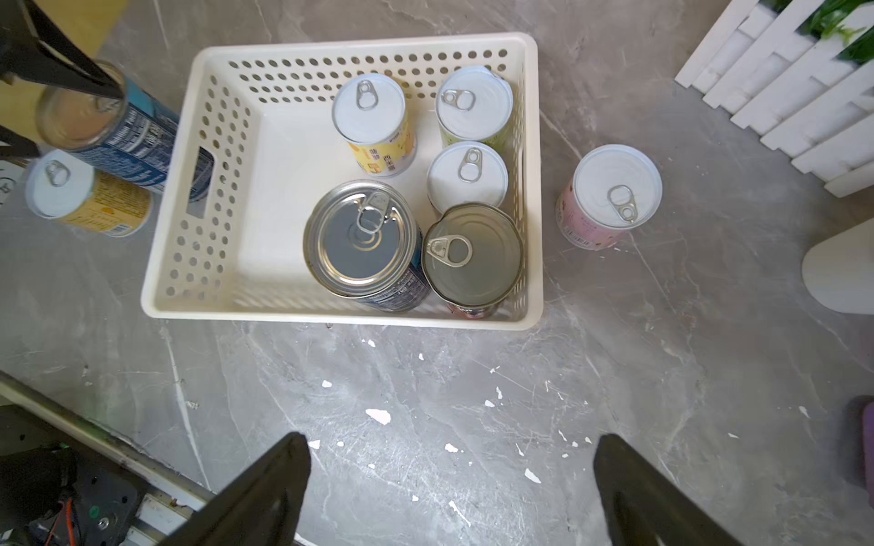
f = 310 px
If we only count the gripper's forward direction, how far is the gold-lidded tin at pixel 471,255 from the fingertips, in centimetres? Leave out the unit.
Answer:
14.2
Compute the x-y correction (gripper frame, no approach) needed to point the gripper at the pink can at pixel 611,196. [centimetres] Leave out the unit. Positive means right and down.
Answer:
(14.6, -2.5)
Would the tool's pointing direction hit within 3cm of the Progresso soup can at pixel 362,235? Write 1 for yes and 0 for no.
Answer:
0
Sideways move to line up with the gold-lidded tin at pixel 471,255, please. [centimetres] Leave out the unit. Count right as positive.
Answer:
1.9
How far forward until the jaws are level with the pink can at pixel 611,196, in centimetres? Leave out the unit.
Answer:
20.9
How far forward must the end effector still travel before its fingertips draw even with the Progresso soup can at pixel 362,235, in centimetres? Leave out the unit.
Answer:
15.6
